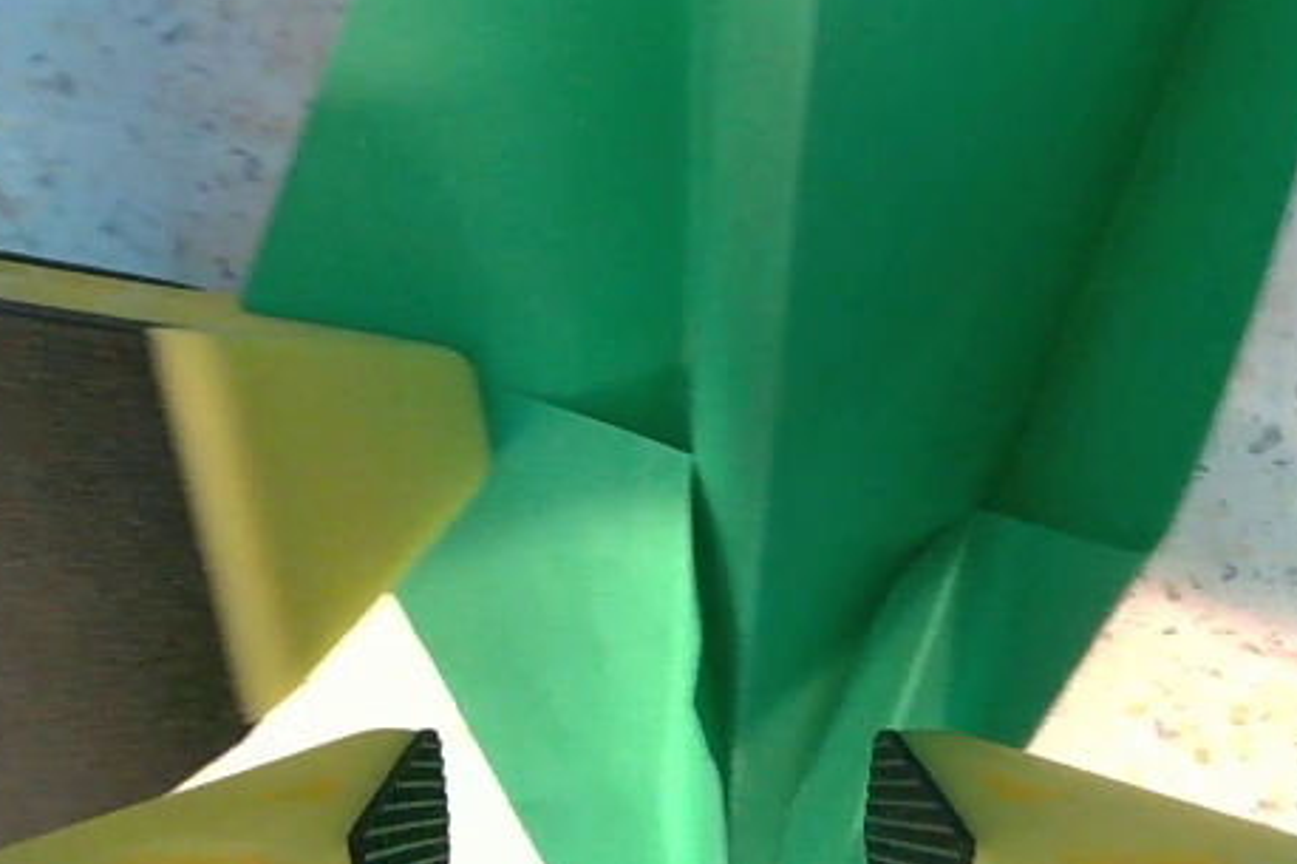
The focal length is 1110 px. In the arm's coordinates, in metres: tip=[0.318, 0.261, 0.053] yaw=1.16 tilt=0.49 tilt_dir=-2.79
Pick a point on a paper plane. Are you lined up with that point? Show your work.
Paper plane: pixel (865, 109)
Spot straight below the gripper: (751, 660)
Gap right in the image ≈ 0.012 m
Gap up in the image ≈ 0.059 m
Image right, in the arm's axes = (cos(yaw), sin(yaw)) = (cos(1.16), sin(1.16)) = (0.399, 0.917)
Image up, in the arm's axes = (-sin(yaw), cos(yaw)) = (-0.917, 0.399)
Move = gap right * image right + gap up * image up = 0.012 * (0.399, 0.917) + 0.059 * (-0.917, 0.399) = (-0.049, 0.035) m
Goal = tip + move = (0.318, 0.261) + (-0.049, 0.035) = (0.269, 0.296) m
Distance to move = sqrt((-0.049)^2 + 0.035^2) = 0.060 m
Lined up (within 0.02 m)? 0.060 >= 0.02, so no
